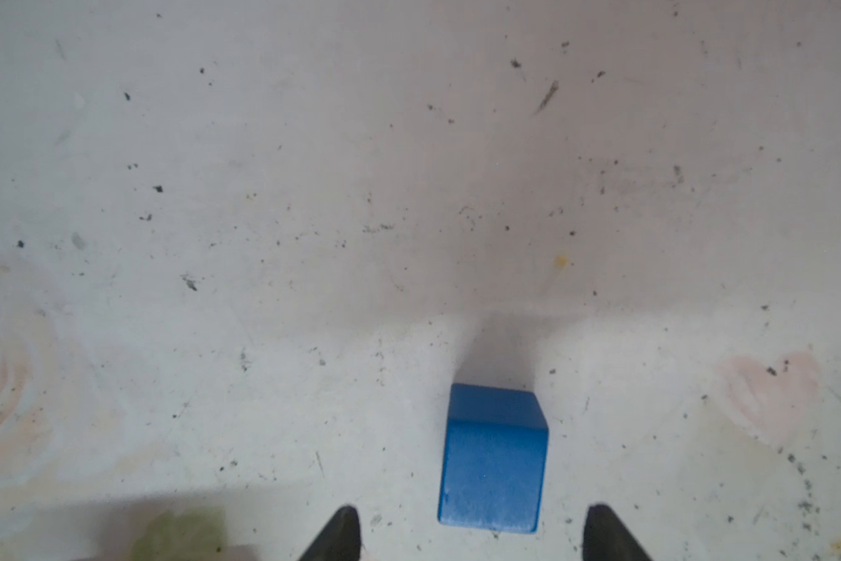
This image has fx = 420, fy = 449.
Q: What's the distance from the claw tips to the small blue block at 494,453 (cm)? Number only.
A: 2.8
